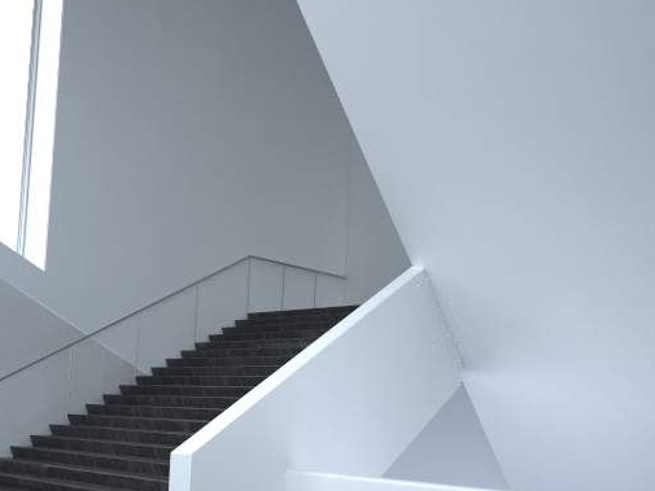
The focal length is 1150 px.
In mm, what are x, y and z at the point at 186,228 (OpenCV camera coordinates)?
(-2528, -301, 20436)

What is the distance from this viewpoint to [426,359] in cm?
1550

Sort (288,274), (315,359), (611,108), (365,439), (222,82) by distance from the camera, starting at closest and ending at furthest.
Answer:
(611,108) < (315,359) < (365,439) < (222,82) < (288,274)

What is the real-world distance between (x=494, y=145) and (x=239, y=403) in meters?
3.84

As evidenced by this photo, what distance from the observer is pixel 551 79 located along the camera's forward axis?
10.9 metres

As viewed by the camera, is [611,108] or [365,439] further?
[365,439]

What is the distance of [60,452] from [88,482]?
4.83 feet

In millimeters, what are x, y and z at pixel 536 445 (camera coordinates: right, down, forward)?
(3107, 2988, 17379)

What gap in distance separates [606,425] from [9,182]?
9.62 metres

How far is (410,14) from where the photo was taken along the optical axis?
1159 centimetres

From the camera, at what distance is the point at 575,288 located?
13.3 metres

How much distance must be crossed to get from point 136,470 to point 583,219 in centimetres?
616

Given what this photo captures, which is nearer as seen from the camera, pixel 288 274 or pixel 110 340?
pixel 110 340

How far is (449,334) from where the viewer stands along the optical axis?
16.4 meters

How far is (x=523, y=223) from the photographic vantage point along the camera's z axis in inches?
514

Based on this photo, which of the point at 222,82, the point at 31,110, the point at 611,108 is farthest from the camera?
the point at 222,82

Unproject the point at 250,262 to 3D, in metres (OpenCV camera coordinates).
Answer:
(-1.47, 0.32, 21.98)

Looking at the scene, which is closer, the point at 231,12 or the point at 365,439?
the point at 365,439

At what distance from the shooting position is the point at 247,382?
1676 cm

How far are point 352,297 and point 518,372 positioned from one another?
28.9 feet

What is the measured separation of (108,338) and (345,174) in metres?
8.09

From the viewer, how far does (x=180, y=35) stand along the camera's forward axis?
20602 millimetres

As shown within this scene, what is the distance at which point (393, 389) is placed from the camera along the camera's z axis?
568 inches
